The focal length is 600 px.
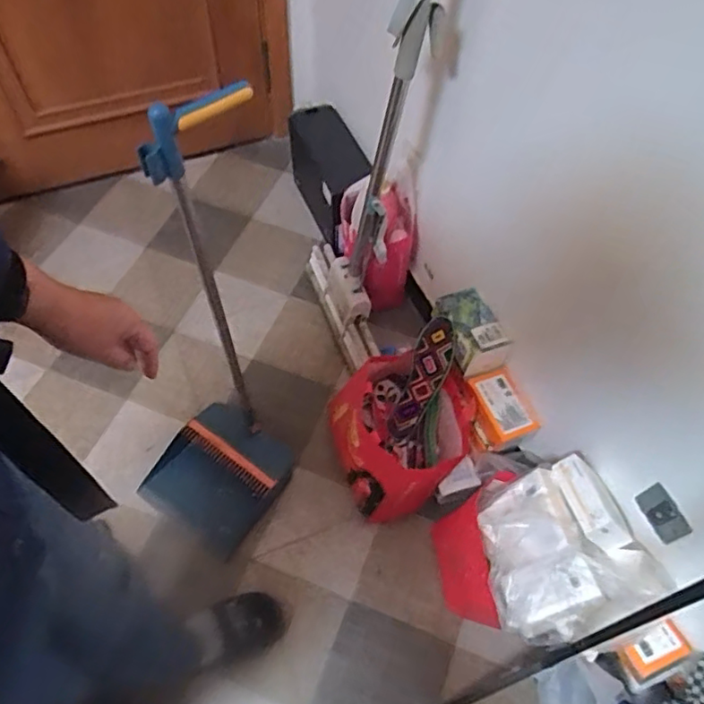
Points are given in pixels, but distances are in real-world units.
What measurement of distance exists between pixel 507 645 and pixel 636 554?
316 mm

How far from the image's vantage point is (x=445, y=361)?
1220 millimetres

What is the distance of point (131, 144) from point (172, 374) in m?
0.719

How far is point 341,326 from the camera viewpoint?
1436 mm

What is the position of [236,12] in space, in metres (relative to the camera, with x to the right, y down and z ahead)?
(-0.296, -0.868, 1.573)

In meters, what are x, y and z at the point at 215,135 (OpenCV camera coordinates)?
(-0.400, -0.633, 1.794)

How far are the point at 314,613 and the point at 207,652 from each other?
21.0cm

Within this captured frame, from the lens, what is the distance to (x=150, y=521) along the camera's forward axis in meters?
1.250

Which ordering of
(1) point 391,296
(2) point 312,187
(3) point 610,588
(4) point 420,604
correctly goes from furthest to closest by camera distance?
(2) point 312,187
(1) point 391,296
(4) point 420,604
(3) point 610,588

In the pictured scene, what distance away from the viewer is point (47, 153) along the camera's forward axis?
5.356ft

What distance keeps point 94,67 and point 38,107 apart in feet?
0.562

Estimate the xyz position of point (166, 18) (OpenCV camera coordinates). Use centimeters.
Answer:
(-46.4, -83.3, 153.7)

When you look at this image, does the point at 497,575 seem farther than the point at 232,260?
No

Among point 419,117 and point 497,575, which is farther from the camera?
point 419,117

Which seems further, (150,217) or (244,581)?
(150,217)

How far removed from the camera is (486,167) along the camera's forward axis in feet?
3.749

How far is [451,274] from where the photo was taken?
1402 millimetres

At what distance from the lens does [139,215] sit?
1.724 meters

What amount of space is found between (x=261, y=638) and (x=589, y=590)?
612 mm

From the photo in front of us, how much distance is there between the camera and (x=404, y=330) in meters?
1.619

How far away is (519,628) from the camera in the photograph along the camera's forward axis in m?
0.903

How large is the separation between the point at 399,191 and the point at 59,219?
953 millimetres

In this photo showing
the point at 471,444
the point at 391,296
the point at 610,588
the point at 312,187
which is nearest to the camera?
the point at 610,588
